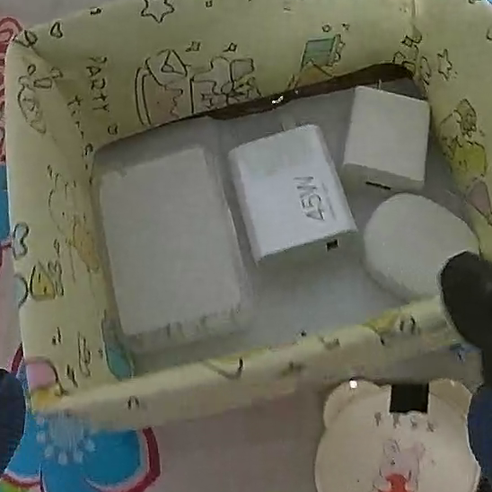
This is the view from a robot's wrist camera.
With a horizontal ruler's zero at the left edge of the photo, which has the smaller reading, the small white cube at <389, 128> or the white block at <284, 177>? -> The white block
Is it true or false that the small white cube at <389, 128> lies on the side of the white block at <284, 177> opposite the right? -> False
